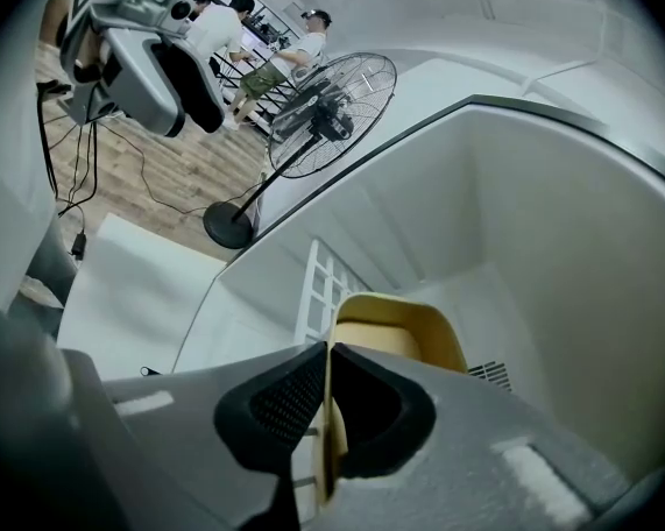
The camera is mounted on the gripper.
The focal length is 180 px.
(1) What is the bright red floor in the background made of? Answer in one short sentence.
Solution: The floor isn't bright red; it is light brown and looks like wood.
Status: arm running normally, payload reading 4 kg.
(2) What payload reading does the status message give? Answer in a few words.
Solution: 4 kg
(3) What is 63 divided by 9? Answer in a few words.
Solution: It is 7.
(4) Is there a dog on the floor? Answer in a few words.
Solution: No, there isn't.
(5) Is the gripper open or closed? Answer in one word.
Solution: Closed
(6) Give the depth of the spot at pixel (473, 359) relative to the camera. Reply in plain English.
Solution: That's 6.2 in.
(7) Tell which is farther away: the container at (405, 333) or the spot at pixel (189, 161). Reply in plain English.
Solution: The more distant is the spot at pixel (189, 161).
